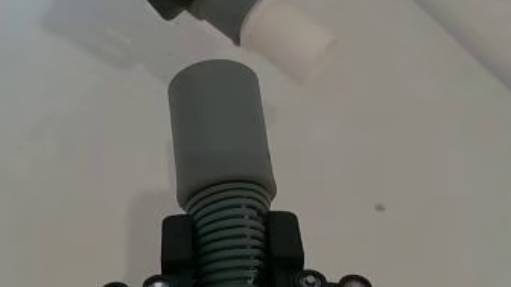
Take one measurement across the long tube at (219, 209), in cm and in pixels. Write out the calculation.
Physical size ≈ 2.3 cm
Endpoints: (185, 212), (269, 205)
Size in pixels = sqrt((269 - 185)^2 + (212 - 205)^2) = 84 px
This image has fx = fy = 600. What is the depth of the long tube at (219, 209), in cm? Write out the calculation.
Distance from the camera = focal length * physical size / size in pixels = 600 * 2.3 / 84 = 16.4 cm
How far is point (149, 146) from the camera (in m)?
0.307
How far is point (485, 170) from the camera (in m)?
0.364
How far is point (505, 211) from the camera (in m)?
0.349
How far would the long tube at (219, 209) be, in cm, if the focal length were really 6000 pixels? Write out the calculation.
Distance from the camera = focal length * physical size / size in pixels = 6000 * 2.3 / 84 = 164.3 cm
